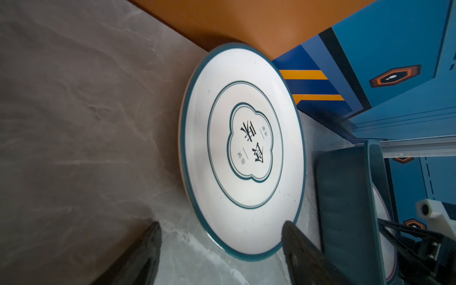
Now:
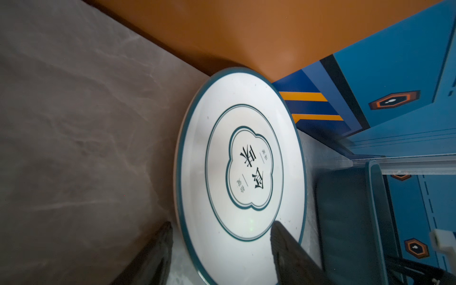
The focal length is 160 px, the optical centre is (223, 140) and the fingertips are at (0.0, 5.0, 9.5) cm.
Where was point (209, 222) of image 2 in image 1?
[212, 187]
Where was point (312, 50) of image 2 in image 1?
[311, 23]
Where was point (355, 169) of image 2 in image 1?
[355, 148]
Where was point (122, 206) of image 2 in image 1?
[132, 168]
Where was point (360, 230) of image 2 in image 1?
[357, 205]
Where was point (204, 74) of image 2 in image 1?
[203, 50]
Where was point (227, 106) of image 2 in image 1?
[227, 82]
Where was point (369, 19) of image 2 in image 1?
out of view
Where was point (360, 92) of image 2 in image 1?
[360, 68]
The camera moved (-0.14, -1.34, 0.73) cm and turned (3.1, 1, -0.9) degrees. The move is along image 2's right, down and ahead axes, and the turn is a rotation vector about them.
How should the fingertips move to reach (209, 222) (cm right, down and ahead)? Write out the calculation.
Match in image 1: (212, 187)
Lens distortion: small, but non-square pixels can throw off triangulation
Estimated depth: about 11.0 cm
Right of the camera: about -0.9 cm
Down from the camera: about 5.3 cm
Offset = (right, down, depth) - fingertips = (-0.9, 5.3, 11.0) - (0.0, 5.0, 9.5) = (-0.9, 0.3, 1.5) cm
Between the fingers? maybe
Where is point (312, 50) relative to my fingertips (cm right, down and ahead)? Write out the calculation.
Match in image 1: (311, 23)
Lens distortion: small, but non-square pixels can throw off triangulation
Estimated depth: about 13.3 cm
Right of the camera: about 7.5 cm
Down from the camera: about -7.0 cm
Offset = (right, down, depth) - fingertips = (7.5, -7.0, 13.3) - (0.0, 5.0, 9.5) = (7.5, -12.0, 3.8) cm
Between the fingers? no
